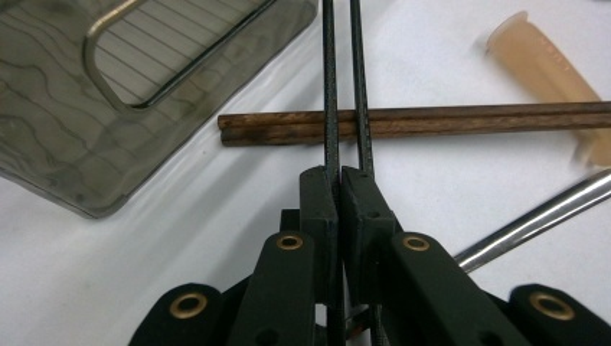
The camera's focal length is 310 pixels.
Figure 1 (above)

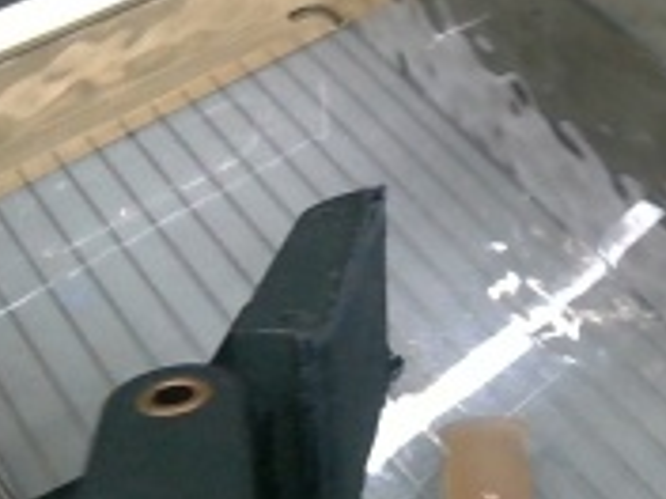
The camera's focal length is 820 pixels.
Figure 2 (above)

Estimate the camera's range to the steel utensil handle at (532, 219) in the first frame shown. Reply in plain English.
The photo places the steel utensil handle at (532, 219) in the first frame shown at a depth of 0.121 metres.
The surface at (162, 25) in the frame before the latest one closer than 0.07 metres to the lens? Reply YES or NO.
NO
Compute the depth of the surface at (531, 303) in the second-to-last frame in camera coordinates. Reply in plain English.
From where the picture was taken, the surface at (531, 303) in the second-to-last frame is about 0.054 metres away.
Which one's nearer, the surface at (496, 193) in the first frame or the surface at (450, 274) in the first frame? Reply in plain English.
The nearer to the camera, of the surface at (496, 193) in the first frame and the surface at (450, 274) in the first frame, is the surface at (450, 274) in the first frame.
